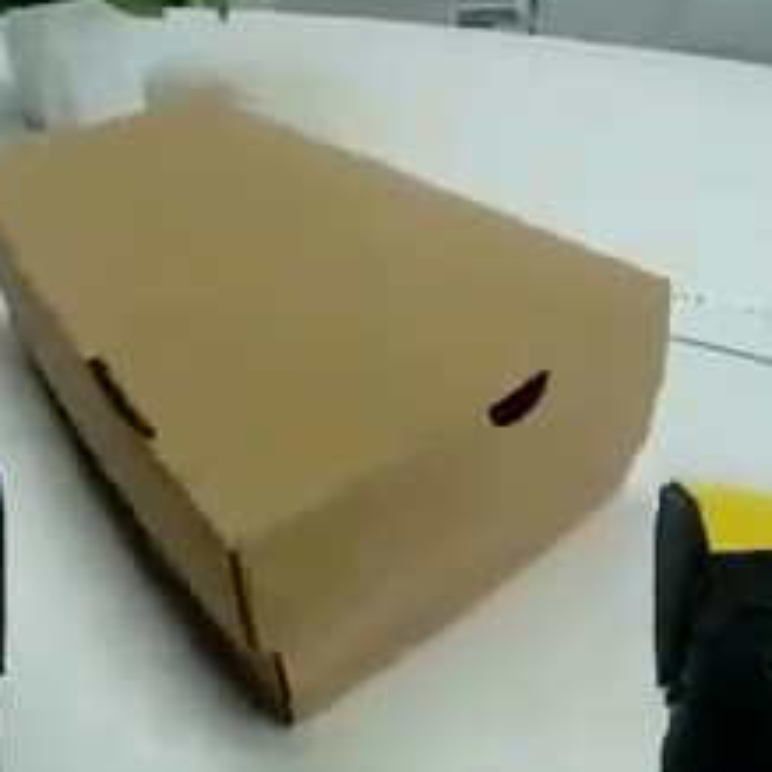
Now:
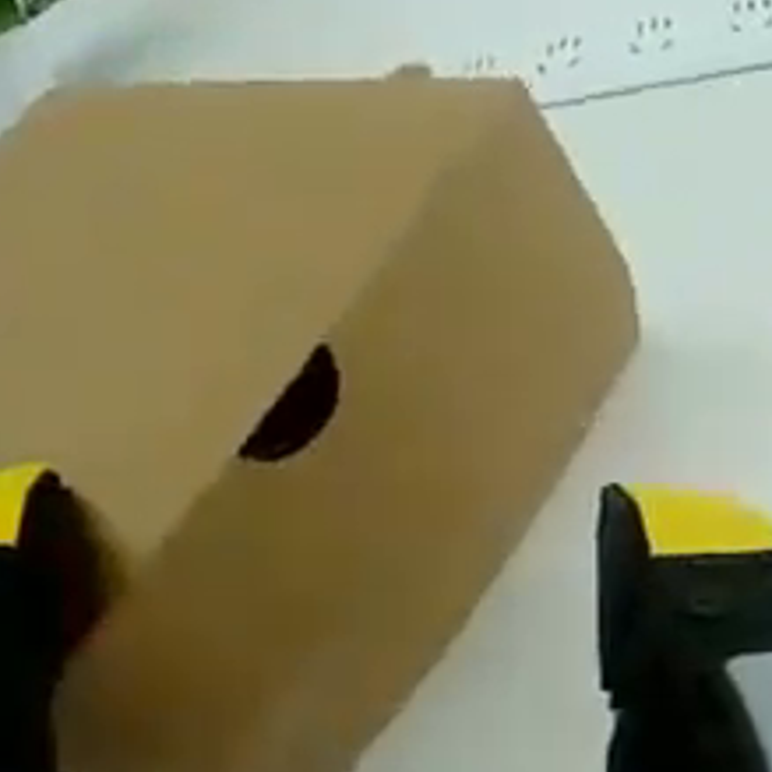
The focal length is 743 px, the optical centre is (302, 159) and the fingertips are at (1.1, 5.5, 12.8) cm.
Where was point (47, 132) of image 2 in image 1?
[204, 126]
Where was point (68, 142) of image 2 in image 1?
[228, 146]
